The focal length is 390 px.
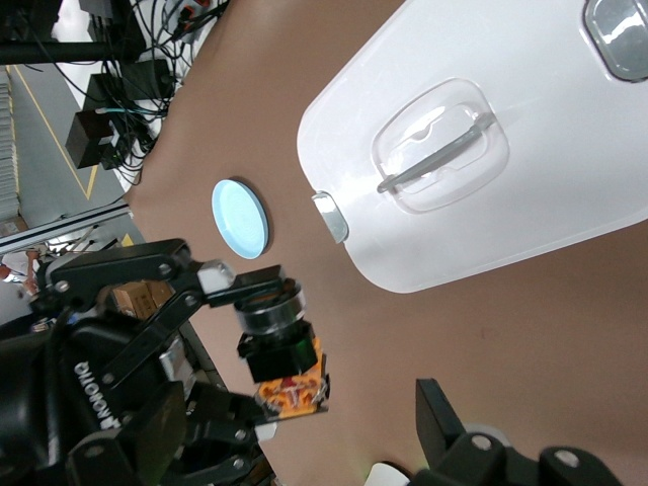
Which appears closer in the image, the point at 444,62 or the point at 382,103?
the point at 444,62

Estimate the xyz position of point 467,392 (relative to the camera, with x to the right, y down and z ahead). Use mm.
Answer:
(228, 240, 631)

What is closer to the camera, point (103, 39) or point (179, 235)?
point (103, 39)

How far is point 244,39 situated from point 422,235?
0.502 meters

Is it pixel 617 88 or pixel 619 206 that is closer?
pixel 617 88

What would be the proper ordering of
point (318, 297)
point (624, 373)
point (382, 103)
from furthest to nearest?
1. point (318, 297)
2. point (624, 373)
3. point (382, 103)

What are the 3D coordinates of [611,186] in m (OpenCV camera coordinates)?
(0.200, -0.041, 0.273)

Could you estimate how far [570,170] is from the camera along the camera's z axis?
0.936 ft

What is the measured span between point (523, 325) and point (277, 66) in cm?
54.3

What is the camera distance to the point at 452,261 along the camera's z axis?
0.383 meters

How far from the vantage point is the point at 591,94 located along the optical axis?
260 millimetres

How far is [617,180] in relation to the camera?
0.269 m

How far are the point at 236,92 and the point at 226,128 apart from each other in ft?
0.283

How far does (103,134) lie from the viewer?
3.500ft

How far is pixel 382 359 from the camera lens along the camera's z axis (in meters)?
0.742

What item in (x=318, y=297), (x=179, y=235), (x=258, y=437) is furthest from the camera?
(x=179, y=235)

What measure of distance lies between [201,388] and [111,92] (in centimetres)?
94.1

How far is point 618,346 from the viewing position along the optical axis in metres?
0.453

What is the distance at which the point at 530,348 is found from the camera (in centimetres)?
52.9

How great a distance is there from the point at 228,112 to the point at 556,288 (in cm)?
64.3

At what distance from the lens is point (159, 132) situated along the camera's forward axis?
3.251ft

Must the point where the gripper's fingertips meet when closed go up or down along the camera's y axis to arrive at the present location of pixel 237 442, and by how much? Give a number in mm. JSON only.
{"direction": "down", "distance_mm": 93}

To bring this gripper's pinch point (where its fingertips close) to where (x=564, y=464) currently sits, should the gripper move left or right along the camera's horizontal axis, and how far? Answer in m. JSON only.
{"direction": "right", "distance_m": 0.068}

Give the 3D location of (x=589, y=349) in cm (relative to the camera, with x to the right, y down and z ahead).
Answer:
(32.3, 12.9, 47.6)

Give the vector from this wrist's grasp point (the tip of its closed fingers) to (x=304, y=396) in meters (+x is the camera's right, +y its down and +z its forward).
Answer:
(-0.006, 0.053, 0.127)

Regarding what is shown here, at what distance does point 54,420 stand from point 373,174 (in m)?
0.328

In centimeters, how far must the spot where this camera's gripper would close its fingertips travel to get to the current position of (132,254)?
15.9
